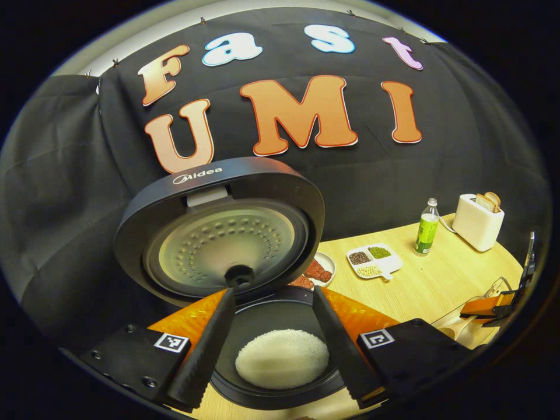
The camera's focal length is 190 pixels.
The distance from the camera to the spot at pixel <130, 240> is 0.12m.
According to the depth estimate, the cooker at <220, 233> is 0.18m from the camera.
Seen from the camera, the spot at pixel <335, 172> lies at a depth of 0.61m.
